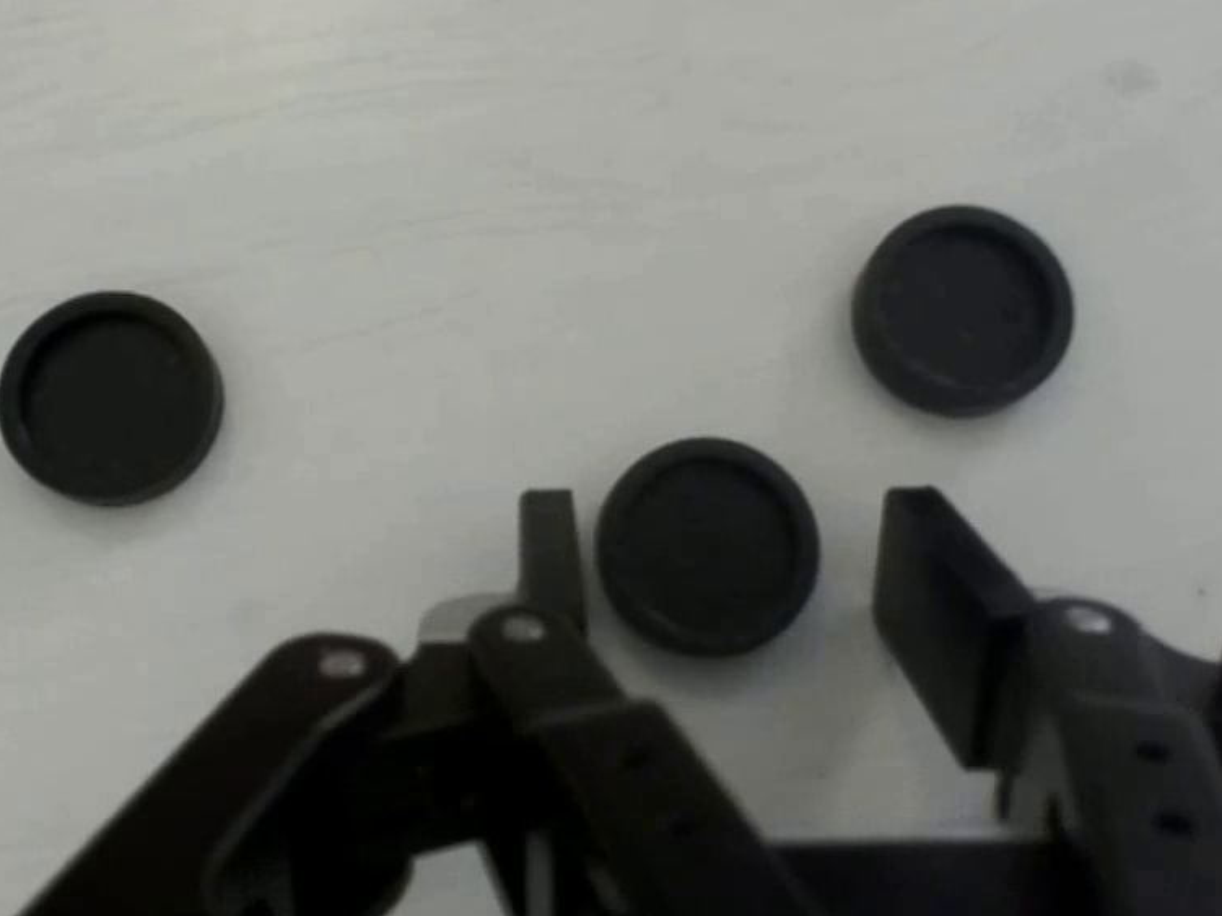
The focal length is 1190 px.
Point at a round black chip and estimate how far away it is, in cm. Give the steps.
Pixel: (703, 550)
Opposite edges: (707, 438), (707, 654)
Apparent size = 654 − 438 = 216 px
Real size ≈ 3.0 cm
Distance from the camera = focal length × real size / apparent size = 1190 × 3.0 / 216 = 16.5 cm
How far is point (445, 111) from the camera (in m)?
0.19
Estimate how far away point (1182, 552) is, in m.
0.17
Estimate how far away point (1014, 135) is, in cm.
18.7
